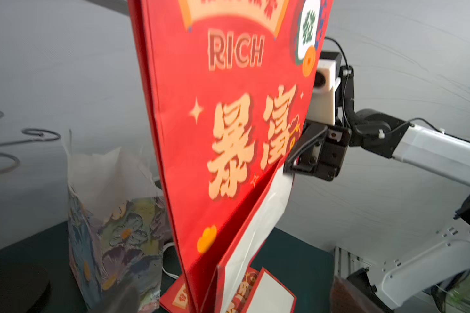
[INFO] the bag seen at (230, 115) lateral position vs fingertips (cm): left by 0.2
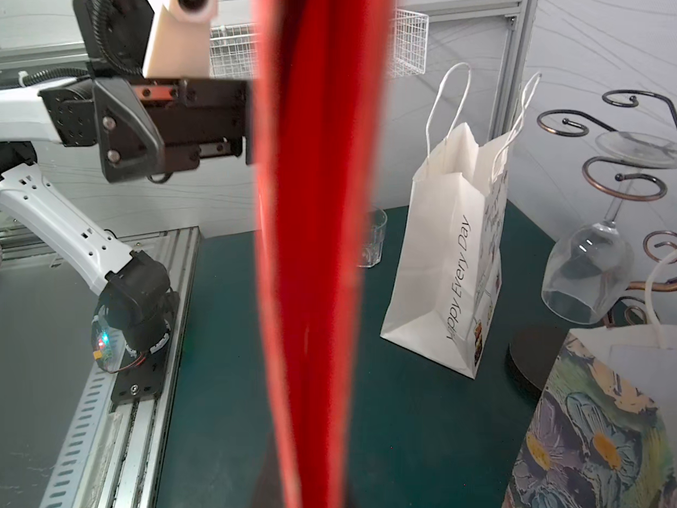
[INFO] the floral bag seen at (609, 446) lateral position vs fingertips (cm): right by 19.9
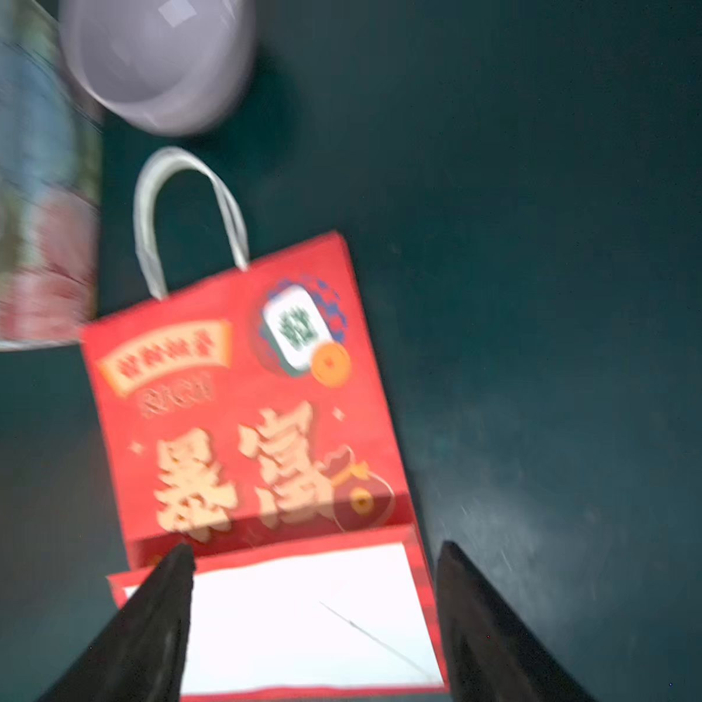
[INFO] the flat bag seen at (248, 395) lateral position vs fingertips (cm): left by 4.2
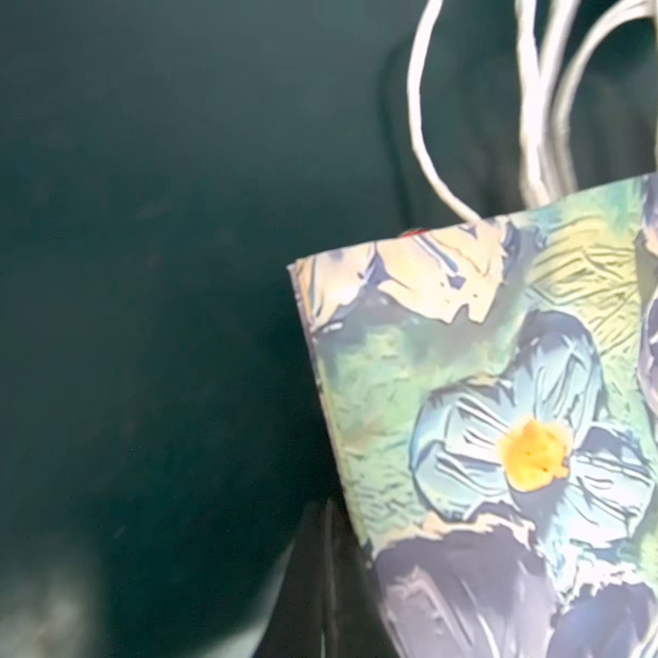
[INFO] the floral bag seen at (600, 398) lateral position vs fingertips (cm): right by 7.7
